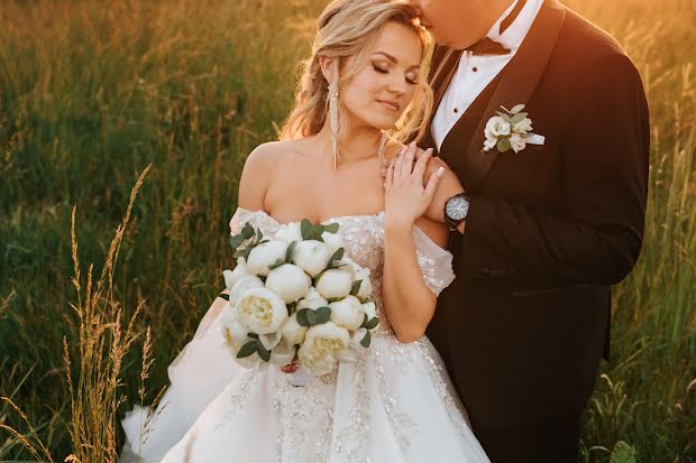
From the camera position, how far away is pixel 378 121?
8.49 ft

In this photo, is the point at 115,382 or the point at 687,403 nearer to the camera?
the point at 115,382

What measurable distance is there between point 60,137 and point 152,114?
660 mm

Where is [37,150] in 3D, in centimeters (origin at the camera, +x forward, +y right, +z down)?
(524, -217, -57)

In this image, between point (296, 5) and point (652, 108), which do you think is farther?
point (296, 5)

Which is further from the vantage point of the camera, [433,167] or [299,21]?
[299,21]

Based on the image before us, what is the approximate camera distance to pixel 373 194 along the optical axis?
8.57ft

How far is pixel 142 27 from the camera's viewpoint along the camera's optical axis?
712 centimetres

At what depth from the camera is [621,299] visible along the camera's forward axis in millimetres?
3840

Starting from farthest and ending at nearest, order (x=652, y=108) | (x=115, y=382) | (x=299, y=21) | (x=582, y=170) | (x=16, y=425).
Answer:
(x=299, y=21)
(x=652, y=108)
(x=16, y=425)
(x=582, y=170)
(x=115, y=382)

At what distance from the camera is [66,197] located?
469cm

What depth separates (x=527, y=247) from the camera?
92.5 inches

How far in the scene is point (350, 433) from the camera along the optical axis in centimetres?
245

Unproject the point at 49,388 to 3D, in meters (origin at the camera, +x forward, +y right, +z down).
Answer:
(3.54, -1.41, 0.75)

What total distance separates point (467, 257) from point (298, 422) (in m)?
0.83

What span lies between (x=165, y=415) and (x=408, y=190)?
1.80 m

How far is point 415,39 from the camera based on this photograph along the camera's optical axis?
260 centimetres

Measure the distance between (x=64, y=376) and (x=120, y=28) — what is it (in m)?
4.18

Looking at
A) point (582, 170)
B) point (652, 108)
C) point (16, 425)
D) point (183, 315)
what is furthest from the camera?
point (652, 108)

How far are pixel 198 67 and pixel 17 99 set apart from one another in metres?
1.47

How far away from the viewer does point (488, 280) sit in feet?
8.41

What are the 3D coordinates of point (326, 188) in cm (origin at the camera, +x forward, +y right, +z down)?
(264, -8, -16)

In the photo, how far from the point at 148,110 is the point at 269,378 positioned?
333cm
